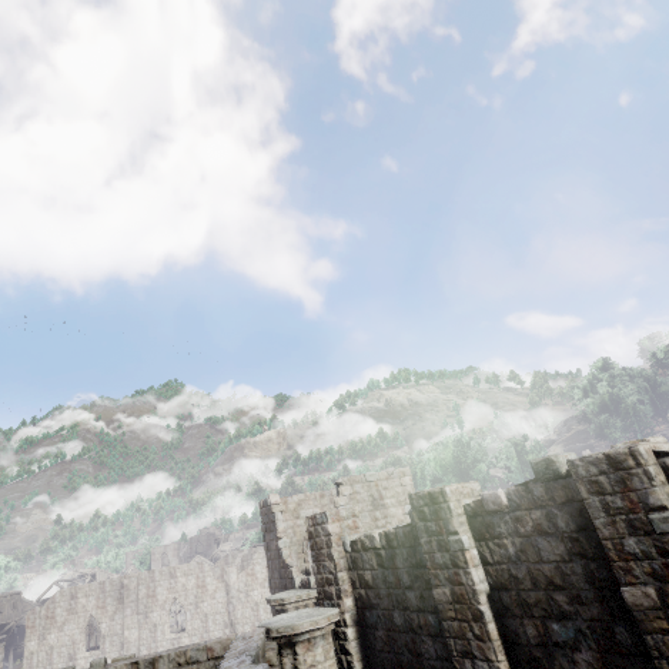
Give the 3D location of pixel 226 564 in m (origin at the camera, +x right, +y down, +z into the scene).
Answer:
(-13.14, 27.52, 56.00)

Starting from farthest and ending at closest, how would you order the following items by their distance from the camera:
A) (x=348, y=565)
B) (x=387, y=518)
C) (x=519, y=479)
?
(x=519, y=479), (x=387, y=518), (x=348, y=565)

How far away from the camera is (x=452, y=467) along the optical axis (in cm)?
6172

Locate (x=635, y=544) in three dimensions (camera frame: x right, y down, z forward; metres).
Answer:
(4.89, 3.43, 7.95)

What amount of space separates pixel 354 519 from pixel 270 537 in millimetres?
10847

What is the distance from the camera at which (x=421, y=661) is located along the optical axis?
38.6 feet

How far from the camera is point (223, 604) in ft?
151

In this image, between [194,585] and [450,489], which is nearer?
[450,489]

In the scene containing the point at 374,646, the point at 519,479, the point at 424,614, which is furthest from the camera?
the point at 519,479

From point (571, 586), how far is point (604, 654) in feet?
3.37

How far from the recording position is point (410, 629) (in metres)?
12.1

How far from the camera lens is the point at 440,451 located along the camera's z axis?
61.8 m

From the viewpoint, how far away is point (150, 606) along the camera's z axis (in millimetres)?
46004

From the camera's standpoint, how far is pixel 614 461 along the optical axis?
8254mm

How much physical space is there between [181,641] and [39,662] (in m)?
13.7

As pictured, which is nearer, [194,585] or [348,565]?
[348,565]

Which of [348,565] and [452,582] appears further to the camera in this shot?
[348,565]

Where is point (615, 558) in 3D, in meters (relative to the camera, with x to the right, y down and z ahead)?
(4.68, 3.77, 8.17)

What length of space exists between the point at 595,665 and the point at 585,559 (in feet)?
5.61

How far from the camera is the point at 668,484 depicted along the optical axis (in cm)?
793

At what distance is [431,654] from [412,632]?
2.06 ft

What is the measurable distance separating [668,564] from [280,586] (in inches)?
756

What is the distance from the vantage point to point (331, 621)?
519 inches
